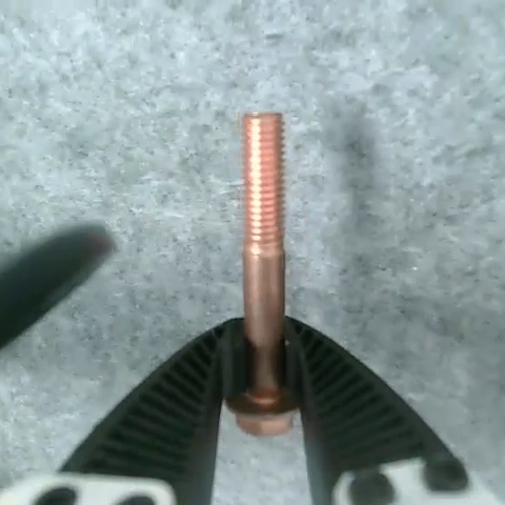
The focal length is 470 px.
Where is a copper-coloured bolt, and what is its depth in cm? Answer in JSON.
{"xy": [263, 410], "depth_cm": 11.6}
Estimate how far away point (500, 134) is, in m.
0.12
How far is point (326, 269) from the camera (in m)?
0.15
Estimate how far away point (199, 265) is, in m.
0.16
